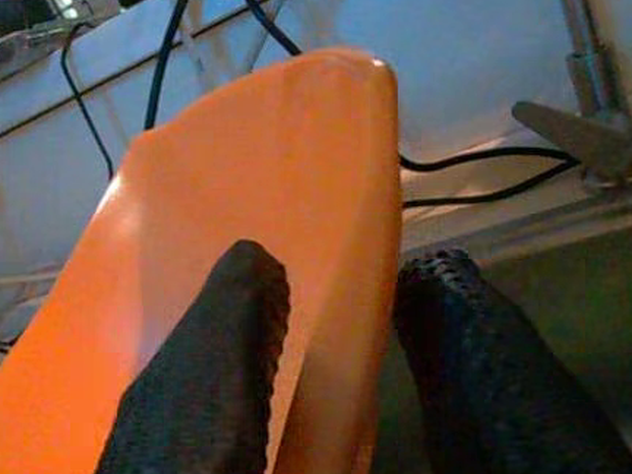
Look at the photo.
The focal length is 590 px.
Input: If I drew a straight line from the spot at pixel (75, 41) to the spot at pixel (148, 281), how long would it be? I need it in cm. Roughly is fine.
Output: 32 cm.
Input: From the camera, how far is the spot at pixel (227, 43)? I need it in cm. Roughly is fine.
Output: 44 cm.
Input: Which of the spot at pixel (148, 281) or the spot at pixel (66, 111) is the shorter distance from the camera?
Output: The spot at pixel (148, 281).
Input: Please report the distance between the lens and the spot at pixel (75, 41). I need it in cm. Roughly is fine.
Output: 46 cm.
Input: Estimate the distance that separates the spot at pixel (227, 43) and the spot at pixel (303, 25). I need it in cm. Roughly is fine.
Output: 6 cm.
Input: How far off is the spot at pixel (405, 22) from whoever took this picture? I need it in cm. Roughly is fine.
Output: 41 cm.
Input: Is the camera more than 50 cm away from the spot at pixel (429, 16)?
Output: No.
